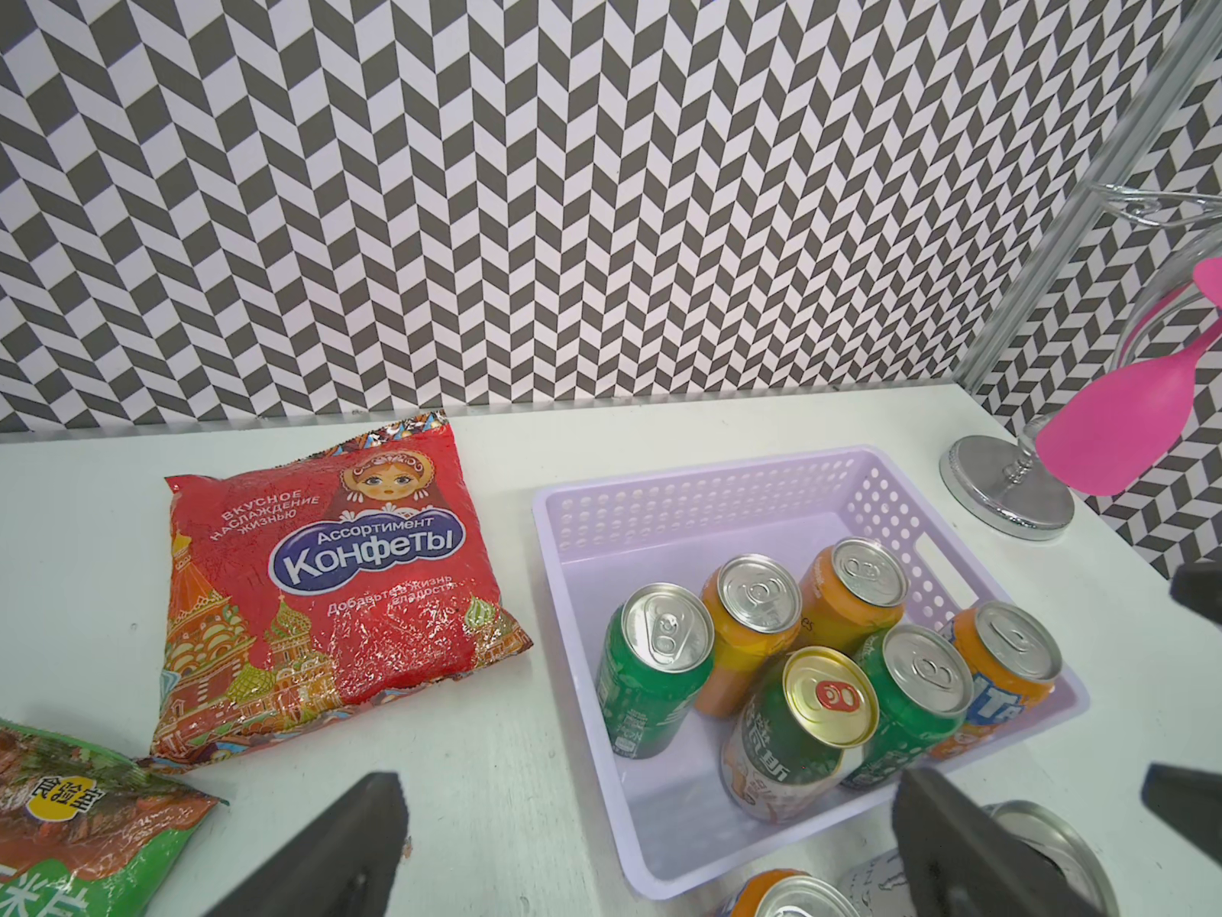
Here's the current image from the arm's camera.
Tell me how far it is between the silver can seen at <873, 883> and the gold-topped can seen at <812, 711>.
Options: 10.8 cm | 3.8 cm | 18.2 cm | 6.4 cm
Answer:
10.8 cm
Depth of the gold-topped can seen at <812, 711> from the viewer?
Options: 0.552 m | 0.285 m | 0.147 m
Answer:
0.285 m
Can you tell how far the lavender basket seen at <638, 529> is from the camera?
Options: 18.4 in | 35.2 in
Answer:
18.4 in
